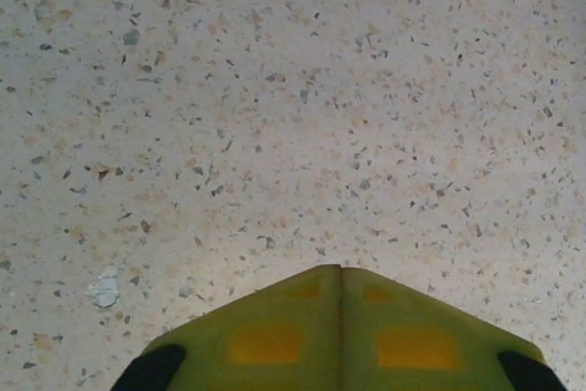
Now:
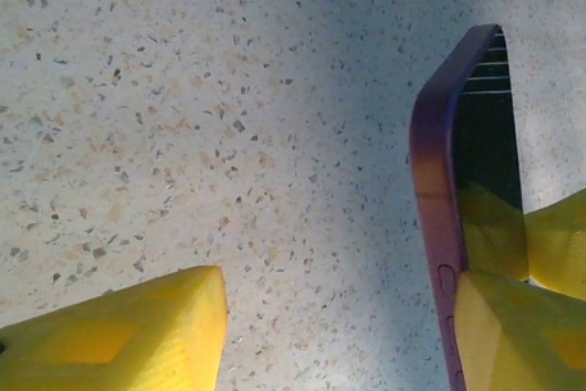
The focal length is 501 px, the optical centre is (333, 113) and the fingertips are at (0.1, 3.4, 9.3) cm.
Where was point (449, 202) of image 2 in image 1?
out of view
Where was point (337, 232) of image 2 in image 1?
out of view
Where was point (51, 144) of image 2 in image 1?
[416, 103]
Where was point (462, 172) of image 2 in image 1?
out of view
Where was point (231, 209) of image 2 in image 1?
[538, 182]
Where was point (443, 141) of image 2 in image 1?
out of view
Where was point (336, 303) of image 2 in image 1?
out of view
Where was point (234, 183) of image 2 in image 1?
[541, 161]
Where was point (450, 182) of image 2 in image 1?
out of view
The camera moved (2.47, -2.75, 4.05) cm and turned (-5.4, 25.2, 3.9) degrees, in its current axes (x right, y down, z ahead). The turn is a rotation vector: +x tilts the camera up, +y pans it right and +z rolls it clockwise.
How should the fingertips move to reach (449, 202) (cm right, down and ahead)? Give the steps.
Match in image 1: out of view, so can't triangulate
Estimated depth ≈ 9.2 cm
Right of the camera = (x − centre x) × depth / focal length = (449 − 333) × 9.2 / 501 = 2.1 cm
Down from the camera = (y − centre y) × depth / focal length = (202 − 113) × 9.2 / 501 = 1.6 cm
Offset = (right, down, depth) − fingertips = (2.1, 1.6, 9.2) − (0.1, 3.4, 9.3) = (2.0, -1.8, -0.1) cm
If I closed now, would that point be between the fingertips? maybe
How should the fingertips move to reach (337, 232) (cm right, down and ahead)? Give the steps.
Match in image 1: out of view, so can't triangulate
Estimated depth ≈ 20.5 cm
Right of the camera = (x − centre x) × depth / focal length = (337 − 333) × 20.5 / 501 = 0.2 cm
Down from the camera = (y − centre y) × depth / focal length = (232 − 113) × 20.5 / 501 = 4.9 cm
Offset = (right, down, depth) − fingertips = (0.2, 4.9, 20.5) − (0.1, 3.4, 9.3) = (0.1, 1.5, 11.2) cm
If I closed now, would that point be between the fingertips? no
